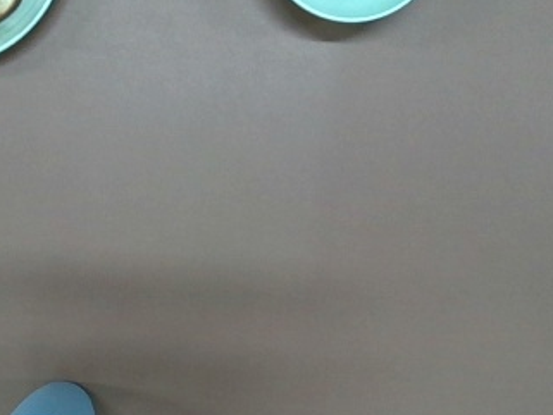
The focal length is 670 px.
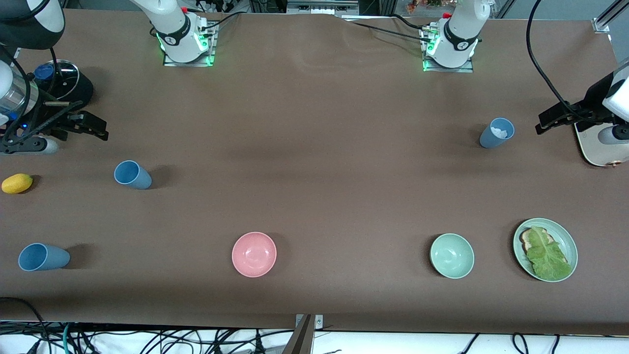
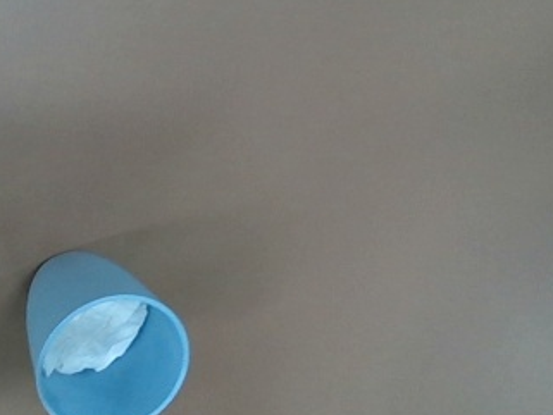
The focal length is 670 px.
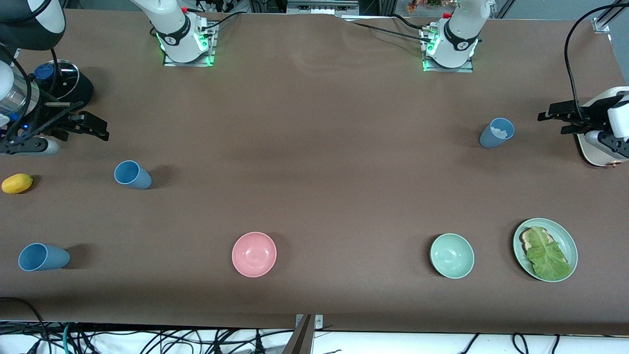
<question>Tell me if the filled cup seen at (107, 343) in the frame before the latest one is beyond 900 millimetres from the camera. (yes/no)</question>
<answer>No.</answer>
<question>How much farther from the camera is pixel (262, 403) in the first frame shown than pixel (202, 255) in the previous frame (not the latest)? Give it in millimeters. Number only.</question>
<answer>136</answer>
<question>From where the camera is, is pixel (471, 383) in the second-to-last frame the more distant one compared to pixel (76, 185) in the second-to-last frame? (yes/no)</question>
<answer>Yes.</answer>
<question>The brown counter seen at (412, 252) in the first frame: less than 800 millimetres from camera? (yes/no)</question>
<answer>Yes.</answer>
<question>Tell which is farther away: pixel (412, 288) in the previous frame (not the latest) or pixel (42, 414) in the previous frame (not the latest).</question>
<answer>pixel (412, 288) in the previous frame (not the latest)</answer>
